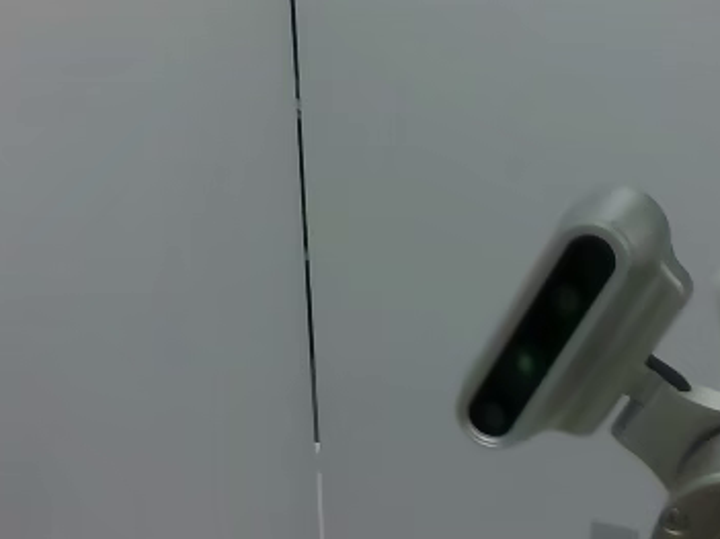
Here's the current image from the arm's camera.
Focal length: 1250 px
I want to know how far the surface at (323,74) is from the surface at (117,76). 256 millimeters.
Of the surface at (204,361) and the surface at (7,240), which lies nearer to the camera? The surface at (7,240).
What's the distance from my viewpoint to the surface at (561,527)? 854 millimeters.
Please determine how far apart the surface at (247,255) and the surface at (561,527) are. 277 millimeters.
